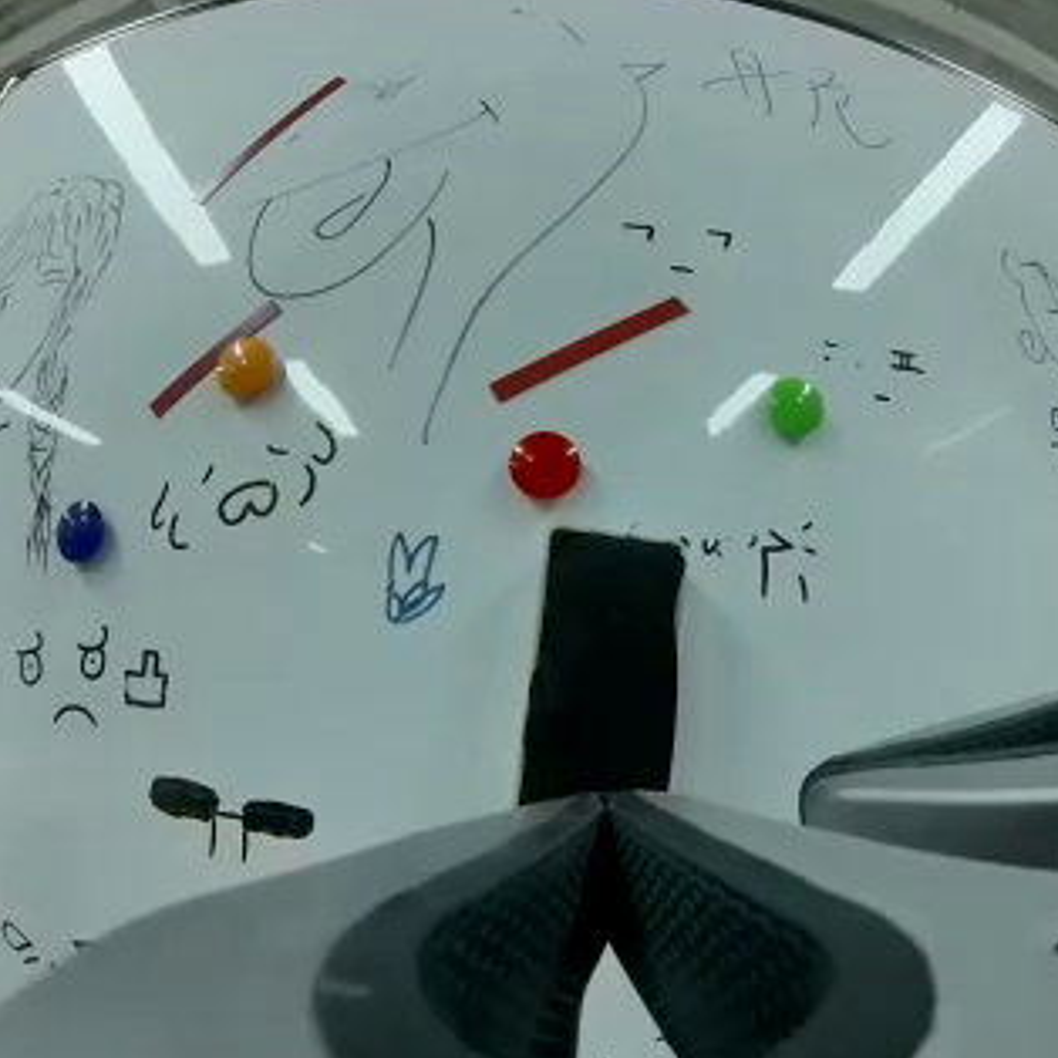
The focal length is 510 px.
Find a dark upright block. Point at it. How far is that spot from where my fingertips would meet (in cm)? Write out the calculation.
Where the fingertips would meet: pixel (630, 783), depth: about 11.0 cm
Dark upright block: pixel (598, 665), depth: about 20.1 cm
Ahead = object depth - fingertip depth = 20.1 - 11.0 = 9.1 cm
Right of the fingertips: about -0.7 cm
Down from the fingertips: about -0.7 cm
Distance = sqrt(ahead^2 + right^2 + down^2) = sqrt(9.1^2 + (-0.7)^2 + (-0.7)^2) = 9.2 cm
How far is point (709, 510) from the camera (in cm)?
22.2
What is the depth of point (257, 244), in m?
0.217
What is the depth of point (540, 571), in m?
0.209
